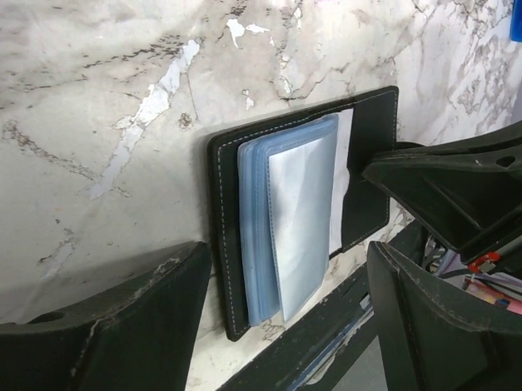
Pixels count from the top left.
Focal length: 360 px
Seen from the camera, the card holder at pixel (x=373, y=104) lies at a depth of 0.216 m.
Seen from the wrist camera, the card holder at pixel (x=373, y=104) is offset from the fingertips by 0.047 m right.
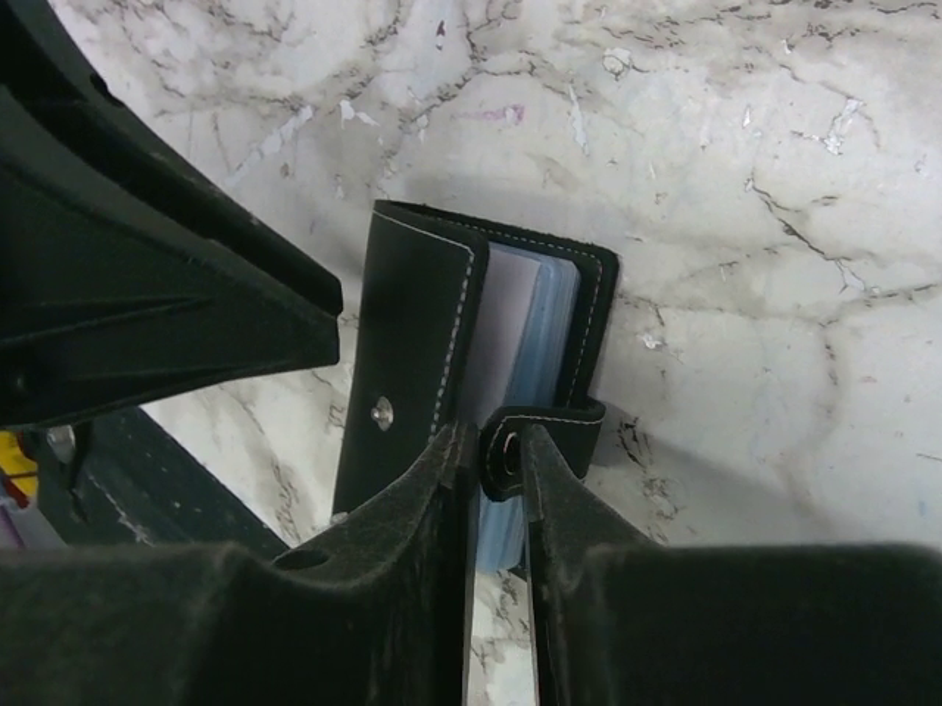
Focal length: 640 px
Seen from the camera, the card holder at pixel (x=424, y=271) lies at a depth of 0.161 m.
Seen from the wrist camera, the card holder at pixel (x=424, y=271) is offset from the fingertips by 0.019 m left.
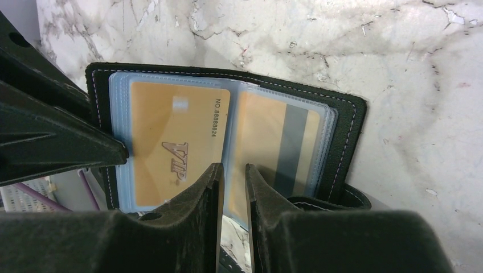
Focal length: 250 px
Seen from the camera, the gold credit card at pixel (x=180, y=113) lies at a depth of 0.143 m.
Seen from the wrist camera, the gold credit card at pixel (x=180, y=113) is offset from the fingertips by 0.031 m left.
